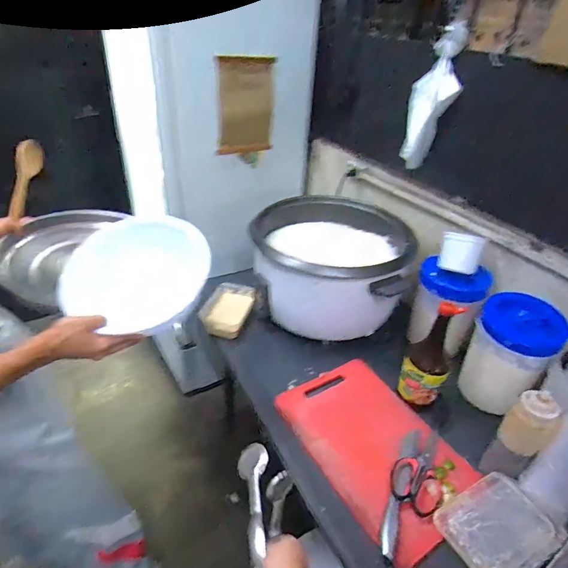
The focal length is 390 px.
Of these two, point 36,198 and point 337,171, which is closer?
point 337,171

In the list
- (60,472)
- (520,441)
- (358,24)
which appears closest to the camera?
(520,441)

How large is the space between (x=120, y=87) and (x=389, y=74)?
1.03 m

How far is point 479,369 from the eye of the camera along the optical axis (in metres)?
0.89

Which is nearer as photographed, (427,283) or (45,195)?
(427,283)

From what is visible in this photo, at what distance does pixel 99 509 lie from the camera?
0.86m

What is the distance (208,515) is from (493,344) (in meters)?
1.22

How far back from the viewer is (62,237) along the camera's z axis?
3.131 feet

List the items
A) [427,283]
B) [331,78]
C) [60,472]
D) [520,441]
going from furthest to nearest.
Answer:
[331,78] → [427,283] → [60,472] → [520,441]

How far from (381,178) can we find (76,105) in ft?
4.10

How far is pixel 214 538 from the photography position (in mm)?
1427

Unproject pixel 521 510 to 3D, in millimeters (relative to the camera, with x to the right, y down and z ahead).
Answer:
(410, 391, 675)

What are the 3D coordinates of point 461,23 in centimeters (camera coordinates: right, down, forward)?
(42.5, -62.7, 94.0)

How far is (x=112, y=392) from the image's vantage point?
162.5 cm

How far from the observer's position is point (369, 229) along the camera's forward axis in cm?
123.7

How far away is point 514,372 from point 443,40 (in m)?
0.81

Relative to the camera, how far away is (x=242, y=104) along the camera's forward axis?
126.7cm

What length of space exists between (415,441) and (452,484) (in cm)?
10.1

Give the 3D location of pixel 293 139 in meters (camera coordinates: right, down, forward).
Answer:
(0.036, -0.552, 1.499)

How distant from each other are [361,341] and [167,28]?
0.99m

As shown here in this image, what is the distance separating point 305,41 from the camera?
1.33 m

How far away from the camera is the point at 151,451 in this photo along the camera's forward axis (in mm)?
1548

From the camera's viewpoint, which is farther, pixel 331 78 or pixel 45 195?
pixel 45 195
